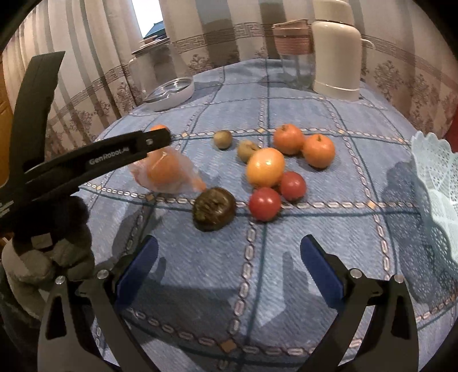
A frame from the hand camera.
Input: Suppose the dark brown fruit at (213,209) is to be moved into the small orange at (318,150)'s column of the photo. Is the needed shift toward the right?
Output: Yes
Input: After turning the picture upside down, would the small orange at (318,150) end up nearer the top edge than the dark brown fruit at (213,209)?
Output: No
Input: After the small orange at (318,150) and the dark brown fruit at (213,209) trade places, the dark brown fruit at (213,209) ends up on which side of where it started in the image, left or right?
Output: Right
